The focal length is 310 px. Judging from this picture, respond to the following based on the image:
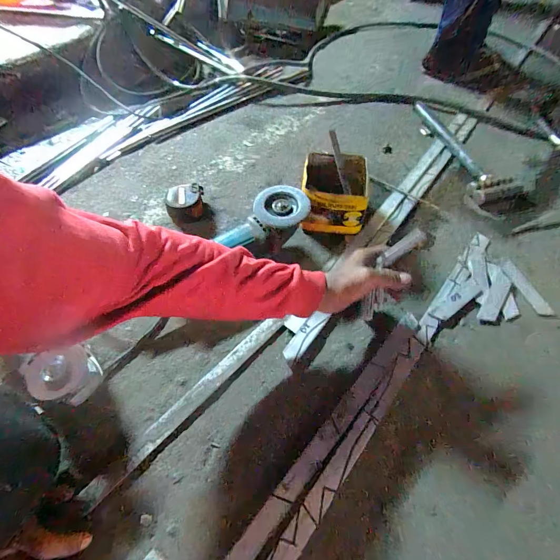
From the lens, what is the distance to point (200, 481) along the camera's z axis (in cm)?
37.9

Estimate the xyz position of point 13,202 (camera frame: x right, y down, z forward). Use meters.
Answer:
(-0.159, -0.046, 0.187)

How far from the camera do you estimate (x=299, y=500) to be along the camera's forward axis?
36.4cm

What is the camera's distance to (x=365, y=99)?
81.4 centimetres

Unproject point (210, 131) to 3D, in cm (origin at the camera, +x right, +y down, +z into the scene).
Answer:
(-17.4, -37.2, 78.6)

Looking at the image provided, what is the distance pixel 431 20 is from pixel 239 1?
0.644m

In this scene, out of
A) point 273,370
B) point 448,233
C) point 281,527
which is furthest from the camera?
point 448,233

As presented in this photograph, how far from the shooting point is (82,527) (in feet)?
1.130

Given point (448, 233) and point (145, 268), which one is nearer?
point (145, 268)

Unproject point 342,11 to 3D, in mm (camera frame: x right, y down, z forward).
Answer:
(266, -1143, 1335)

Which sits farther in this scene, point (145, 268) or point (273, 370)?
point (273, 370)

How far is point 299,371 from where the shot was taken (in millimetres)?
447

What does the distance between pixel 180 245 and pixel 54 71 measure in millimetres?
911

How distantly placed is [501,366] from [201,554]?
44.6 centimetres

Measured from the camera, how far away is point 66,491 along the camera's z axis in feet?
1.174

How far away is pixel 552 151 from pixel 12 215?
3.028 ft

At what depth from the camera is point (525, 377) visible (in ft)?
1.404

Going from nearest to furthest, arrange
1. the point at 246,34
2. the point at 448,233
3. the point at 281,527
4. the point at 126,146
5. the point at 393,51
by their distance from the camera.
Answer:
the point at 281,527, the point at 448,233, the point at 126,146, the point at 393,51, the point at 246,34

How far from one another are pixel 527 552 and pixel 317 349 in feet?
1.017

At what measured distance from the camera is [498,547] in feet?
1.103

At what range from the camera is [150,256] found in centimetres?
31.8

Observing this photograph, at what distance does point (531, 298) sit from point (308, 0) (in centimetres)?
115.7
